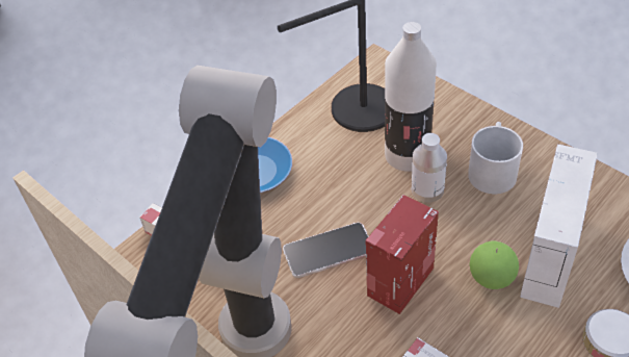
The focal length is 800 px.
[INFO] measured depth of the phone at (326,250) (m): 1.41
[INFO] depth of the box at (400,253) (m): 1.21
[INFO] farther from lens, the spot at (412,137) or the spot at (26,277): spot at (26,277)
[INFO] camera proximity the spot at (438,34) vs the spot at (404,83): spot at (404,83)
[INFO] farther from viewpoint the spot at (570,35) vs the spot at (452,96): spot at (570,35)
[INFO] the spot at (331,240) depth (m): 1.42
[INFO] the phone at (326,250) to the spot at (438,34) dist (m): 1.62
